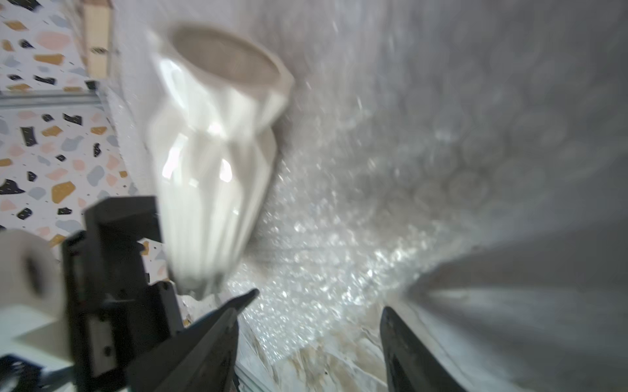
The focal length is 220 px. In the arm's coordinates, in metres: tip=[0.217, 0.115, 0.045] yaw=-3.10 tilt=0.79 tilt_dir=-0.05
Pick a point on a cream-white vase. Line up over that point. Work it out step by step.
Cream-white vase: at (227, 83)
Spot straight below the gripper: (357, 277)
Offset right in the picture ≈ -0.030 m
Offset up in the picture ≈ 0.087 m
Picture right, in the arm's axes = (cos(yaw), sin(yaw)) = (cos(-3.10), sin(-3.10)) = (-0.999, -0.042)
Picture up, in the arm's axes = (-sin(yaw), cos(yaw)) = (0.042, -0.999)
Move = offset right × picture right + offset up × picture up = -0.030 × (-0.999, -0.042) + 0.087 × (0.042, -0.999) = (0.034, -0.086) m
Target = tip + move = (0.217, 0.115) + (0.034, -0.086) = (0.251, 0.029) m
Length of the move = √(0.034² + (-0.086)²) = 0.092 m
Lined up already (within 0.02 m)? 0.092 ≥ 0.02, so no
